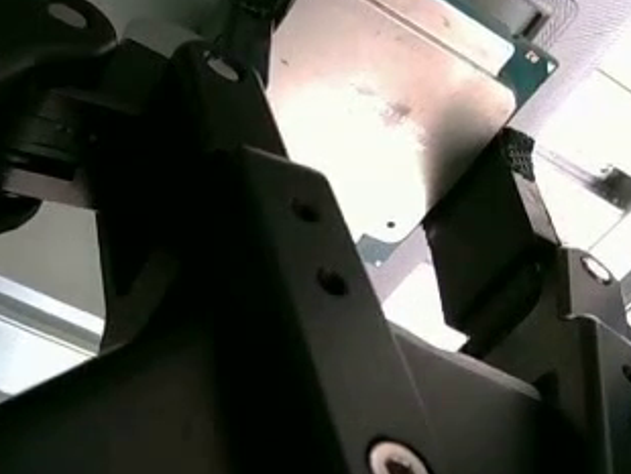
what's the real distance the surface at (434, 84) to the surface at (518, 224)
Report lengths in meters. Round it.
0.03 m

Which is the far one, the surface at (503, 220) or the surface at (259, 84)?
the surface at (503, 220)

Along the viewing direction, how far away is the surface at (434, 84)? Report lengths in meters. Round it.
0.15 m

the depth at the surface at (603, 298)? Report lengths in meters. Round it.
0.12 m

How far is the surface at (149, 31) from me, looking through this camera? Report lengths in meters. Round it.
0.14 m

